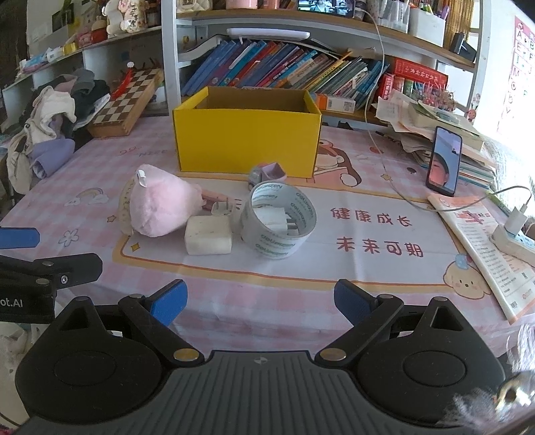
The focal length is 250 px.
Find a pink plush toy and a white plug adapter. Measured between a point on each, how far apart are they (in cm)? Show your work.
Pink plush toy: at (161, 207), depth: about 25.2 cm
White plug adapter: at (208, 234), depth: about 27.5 cm
Offset in the image plane: about 5.6 cm
Depth offset = 27.5 - 25.2 = 2.3 cm
Straight-line distance = sqrt(offset in the image plane^2 + depth offset^2) = sqrt(5.6^2 + 2.3^2) = 6.1 cm
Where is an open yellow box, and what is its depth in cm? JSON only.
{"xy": [247, 144], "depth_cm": 38.7}
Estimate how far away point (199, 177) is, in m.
0.417
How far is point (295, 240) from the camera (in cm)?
25.6
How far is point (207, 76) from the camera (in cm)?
68.1
